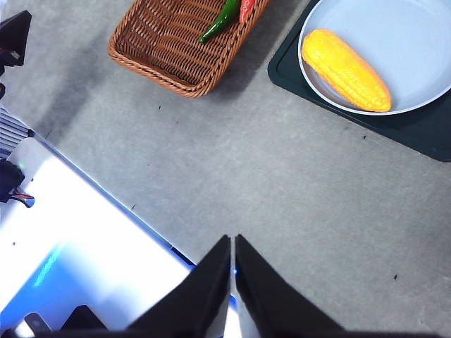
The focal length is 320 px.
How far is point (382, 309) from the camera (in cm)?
34.1
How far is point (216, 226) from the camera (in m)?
0.42
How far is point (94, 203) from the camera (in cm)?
48.1
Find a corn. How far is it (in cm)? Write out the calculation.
Location: (345, 68)
Endpoints: (307, 34), (387, 110)
Apparent size = sqrt((387 - 307)^2 + (110 - 34)^2) = 110 px
True size ≈ 13.5 cm
Depth = focal length * true size / apparent size = 320 * 13.5 / 110 = 39.3 cm
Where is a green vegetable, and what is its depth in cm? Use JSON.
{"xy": [220, 20], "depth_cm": 46.3}
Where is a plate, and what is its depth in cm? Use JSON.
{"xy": [409, 49], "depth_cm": 39.8}
